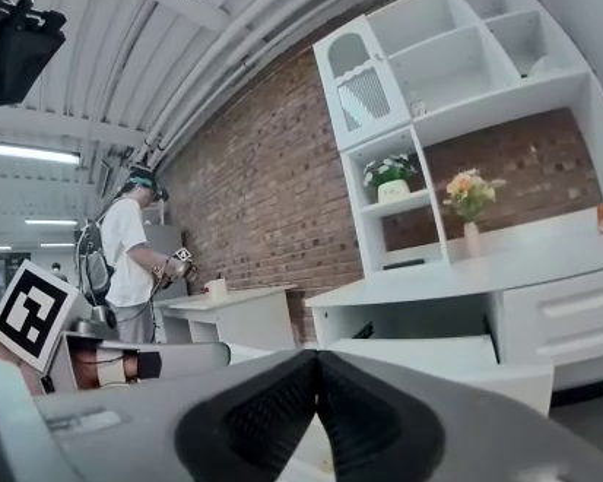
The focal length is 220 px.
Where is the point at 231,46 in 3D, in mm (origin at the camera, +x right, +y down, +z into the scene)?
(-607, -1604, 1444)

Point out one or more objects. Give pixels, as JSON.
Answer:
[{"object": "drawer", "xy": [470, 368]}]

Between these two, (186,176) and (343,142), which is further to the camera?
(186,176)

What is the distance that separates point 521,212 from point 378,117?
71.9 cm

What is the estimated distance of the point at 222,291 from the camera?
1.34m

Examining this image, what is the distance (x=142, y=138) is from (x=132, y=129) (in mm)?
183

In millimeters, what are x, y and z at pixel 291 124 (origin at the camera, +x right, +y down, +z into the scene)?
(-79, -808, 1434)

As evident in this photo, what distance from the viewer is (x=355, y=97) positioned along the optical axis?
31.24 inches

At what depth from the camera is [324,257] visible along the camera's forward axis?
1.27 metres

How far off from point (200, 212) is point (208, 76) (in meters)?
1.31

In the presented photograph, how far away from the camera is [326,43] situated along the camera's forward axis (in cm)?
87.6

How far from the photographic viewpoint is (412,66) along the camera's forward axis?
737mm

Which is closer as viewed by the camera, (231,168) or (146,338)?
(146,338)

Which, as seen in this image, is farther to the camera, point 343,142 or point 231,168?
point 231,168

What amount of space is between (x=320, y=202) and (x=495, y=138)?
96.4 cm

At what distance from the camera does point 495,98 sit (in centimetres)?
50.8

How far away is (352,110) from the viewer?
31.64 inches

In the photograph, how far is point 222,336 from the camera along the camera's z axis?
36.14 inches
